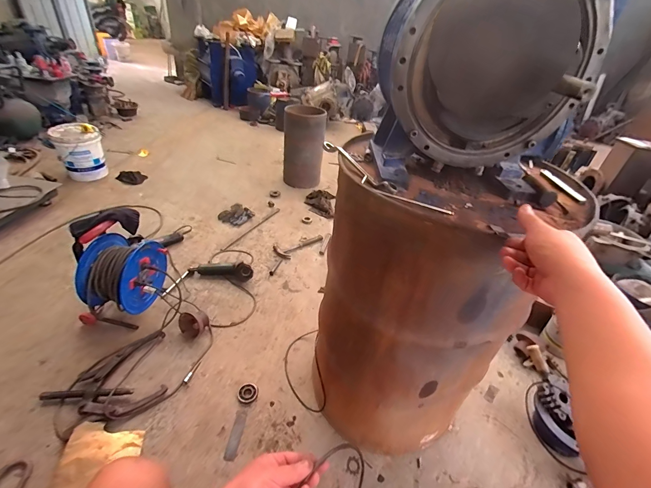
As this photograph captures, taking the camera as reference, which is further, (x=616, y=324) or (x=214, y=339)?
(x=214, y=339)

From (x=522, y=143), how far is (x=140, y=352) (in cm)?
144.3

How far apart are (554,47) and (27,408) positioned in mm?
1718

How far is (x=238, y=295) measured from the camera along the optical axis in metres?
1.543

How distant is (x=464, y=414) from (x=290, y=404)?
0.658 meters

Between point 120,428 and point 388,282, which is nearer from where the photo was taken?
point 388,282

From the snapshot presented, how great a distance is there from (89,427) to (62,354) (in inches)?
14.77

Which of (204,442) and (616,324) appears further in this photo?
(204,442)

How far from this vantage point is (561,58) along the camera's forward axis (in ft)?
1.575

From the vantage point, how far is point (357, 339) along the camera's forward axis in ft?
2.632

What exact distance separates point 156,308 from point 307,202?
1.200m

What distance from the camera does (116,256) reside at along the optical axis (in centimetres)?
124.4

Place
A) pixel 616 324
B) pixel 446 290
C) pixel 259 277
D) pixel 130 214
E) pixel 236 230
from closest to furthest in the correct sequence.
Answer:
pixel 616 324 < pixel 446 290 < pixel 130 214 < pixel 259 277 < pixel 236 230

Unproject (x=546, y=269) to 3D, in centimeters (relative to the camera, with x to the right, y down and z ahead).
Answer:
(27.6, 3.2, 38.8)

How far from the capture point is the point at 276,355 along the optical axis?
128.7cm

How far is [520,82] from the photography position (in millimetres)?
526

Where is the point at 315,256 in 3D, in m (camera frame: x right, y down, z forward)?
(-0.060, 0.071, 1.835)

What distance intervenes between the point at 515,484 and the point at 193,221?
6.415ft

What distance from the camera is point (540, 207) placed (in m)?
0.648

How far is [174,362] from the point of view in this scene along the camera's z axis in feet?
4.066

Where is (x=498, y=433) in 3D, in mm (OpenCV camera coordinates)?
(629, 688, 1129)

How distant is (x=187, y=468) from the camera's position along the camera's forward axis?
95.5 centimetres

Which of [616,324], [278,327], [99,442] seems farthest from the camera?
[278,327]
